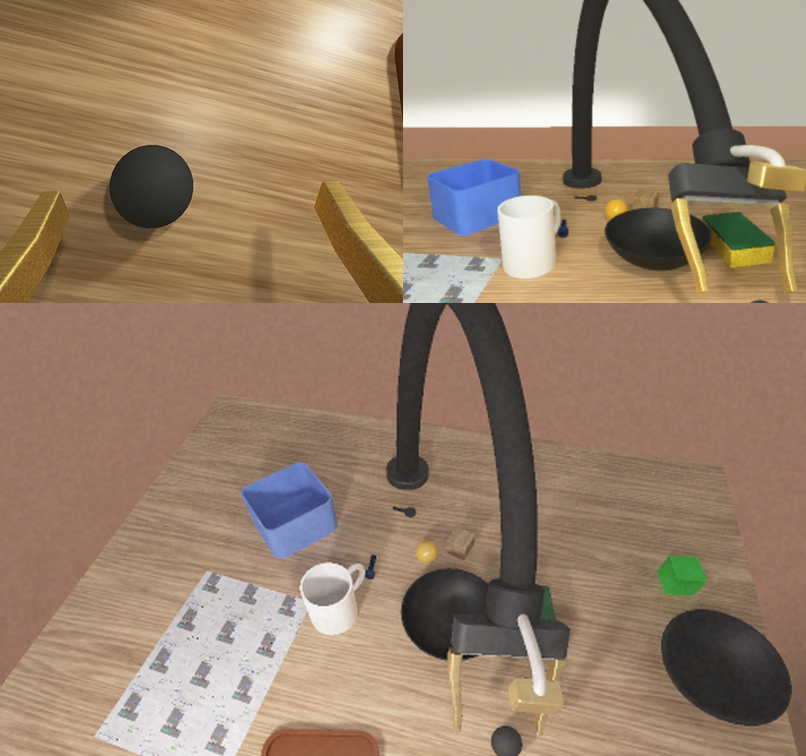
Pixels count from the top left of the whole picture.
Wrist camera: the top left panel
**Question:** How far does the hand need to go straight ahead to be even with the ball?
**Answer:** 12 mm

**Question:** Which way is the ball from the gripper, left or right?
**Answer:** left

